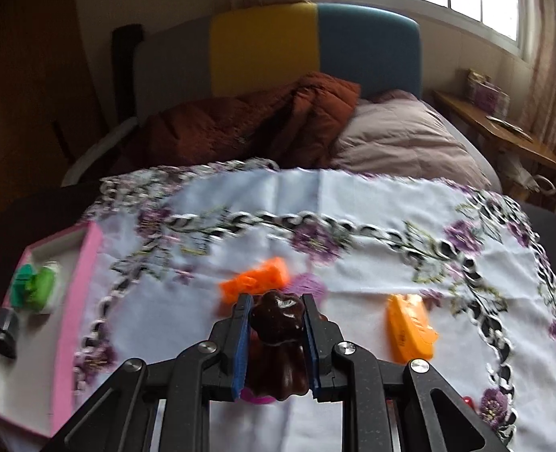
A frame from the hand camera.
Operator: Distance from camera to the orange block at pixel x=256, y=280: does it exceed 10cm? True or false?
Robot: true
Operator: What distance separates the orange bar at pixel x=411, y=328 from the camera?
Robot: 17.4cm
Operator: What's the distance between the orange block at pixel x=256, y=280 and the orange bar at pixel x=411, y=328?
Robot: 14.3cm
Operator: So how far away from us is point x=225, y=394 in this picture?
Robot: 6.2cm
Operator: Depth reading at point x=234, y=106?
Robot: 66.7cm
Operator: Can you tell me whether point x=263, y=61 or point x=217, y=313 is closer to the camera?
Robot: point x=217, y=313
